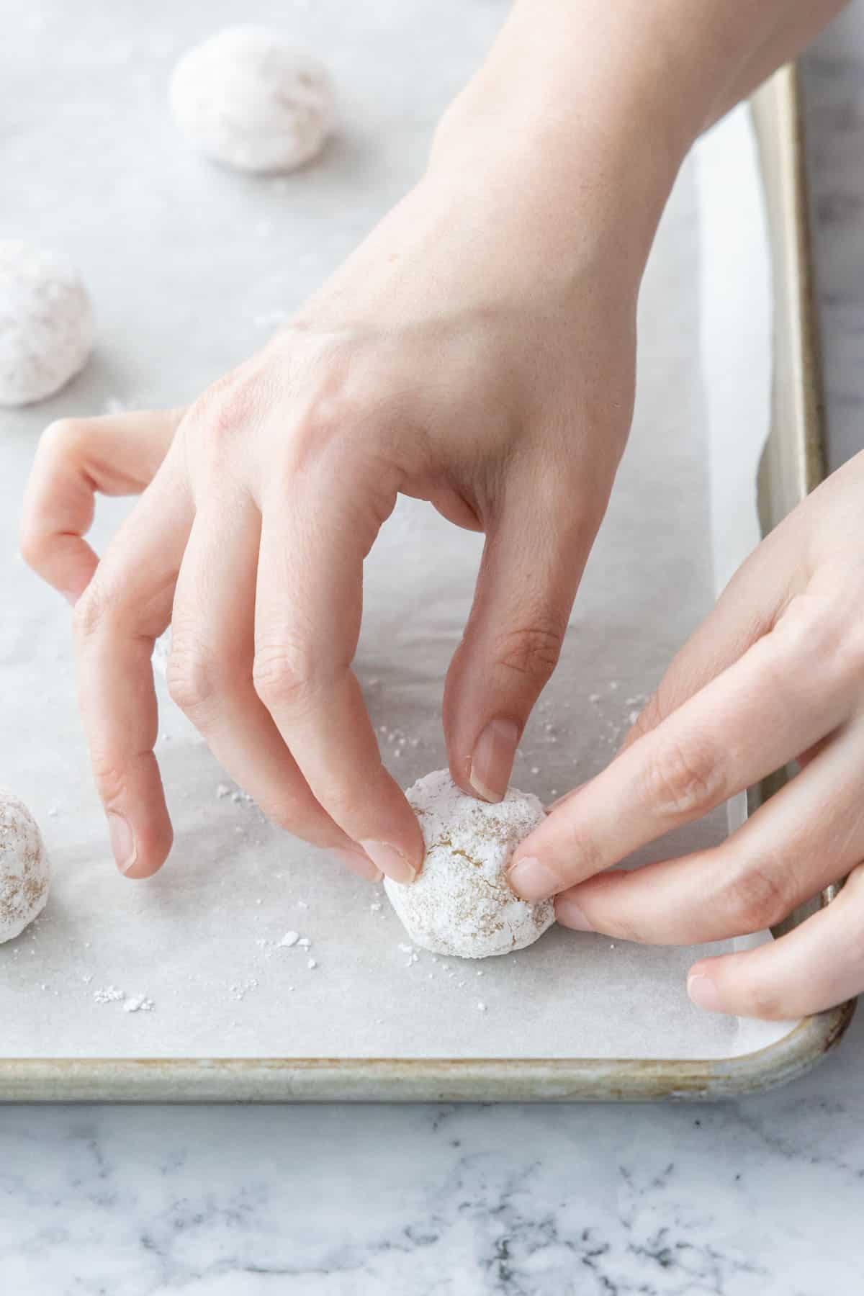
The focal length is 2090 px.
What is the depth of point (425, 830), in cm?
42.6
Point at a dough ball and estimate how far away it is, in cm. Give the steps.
Location: (469, 874)
Endpoints: (446, 770), (474, 958)
Size in pixels = √((474 − 446)² + (958 − 770)²) = 190 px
Actual size ≈ 3.8 cm
Distance from the camera = focal length × actual size ÷ size in pixels = 2090 × 3.8 ÷ 190 = 41.8 cm
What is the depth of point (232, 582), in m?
0.407
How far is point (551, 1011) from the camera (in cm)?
41.1
